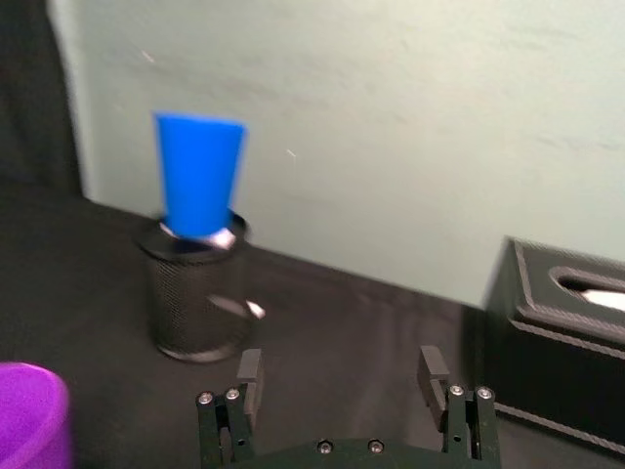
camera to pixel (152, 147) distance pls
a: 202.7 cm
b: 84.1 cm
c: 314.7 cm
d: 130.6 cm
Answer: b
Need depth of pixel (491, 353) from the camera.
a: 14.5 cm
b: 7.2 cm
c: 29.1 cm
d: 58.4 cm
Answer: c
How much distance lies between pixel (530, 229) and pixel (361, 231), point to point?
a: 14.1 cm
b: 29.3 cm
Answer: b
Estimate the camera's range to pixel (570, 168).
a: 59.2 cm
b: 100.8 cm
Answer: a
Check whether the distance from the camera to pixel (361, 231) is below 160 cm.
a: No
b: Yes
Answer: b
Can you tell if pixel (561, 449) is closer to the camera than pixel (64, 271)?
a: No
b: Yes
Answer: b
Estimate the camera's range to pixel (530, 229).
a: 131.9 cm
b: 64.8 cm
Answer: b
